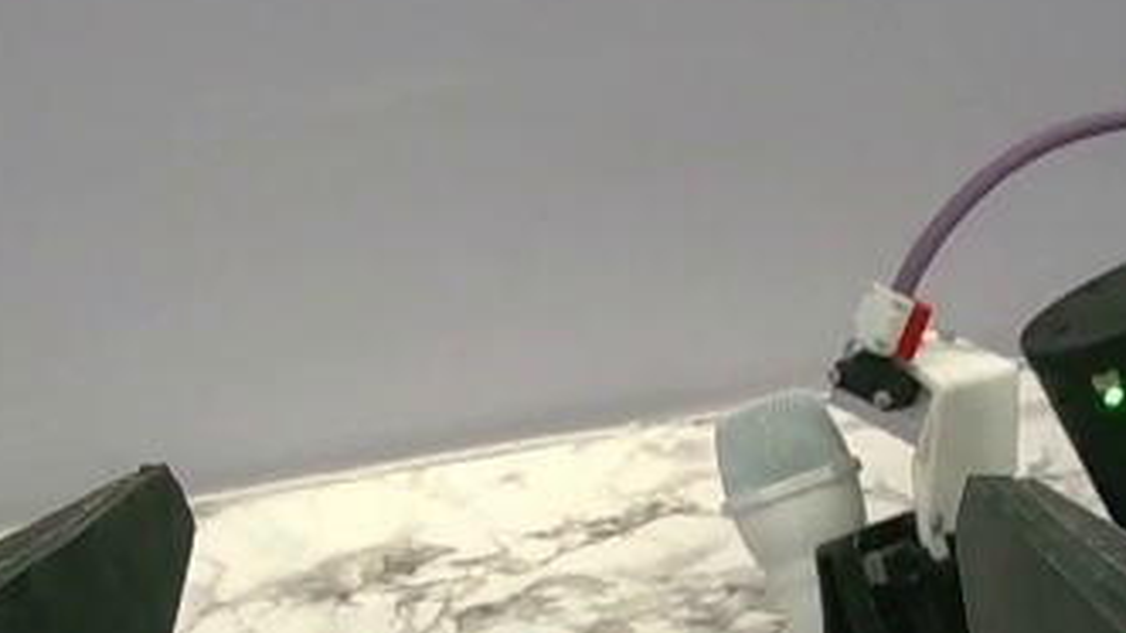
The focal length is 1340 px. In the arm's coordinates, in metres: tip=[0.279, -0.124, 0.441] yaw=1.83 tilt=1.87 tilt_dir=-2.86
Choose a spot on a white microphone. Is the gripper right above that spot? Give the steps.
White microphone: at (794, 508)
Going straight down, the gripper lands: below the picture
Gap right in the picture ≈ 0.068 m
Gap up in the picture ≈ 0.223 m
Picture right, in the arm's axes = (cos(yaw), sin(yaw)) = (cos(1.83), sin(1.83)) = (-0.256, 0.967)
Picture up, in the arm's axes = (-sin(yaw), cos(yaw)) = (-0.967, -0.256)
Move = gap right × picture right + gap up × picture up = 0.068 × (-0.256, 0.967) + 0.223 × (-0.967, -0.256) = (-0.233, 0.009) m
Target = tip + move = (0.279, -0.124) + (-0.233, 0.009) = (0.046, -0.115) m
Distance to move = √((-0.233)² + 0.009²) = 0.233 m
Lined up (within 0.02 m)? 0.233 ≥ 0.02, so no
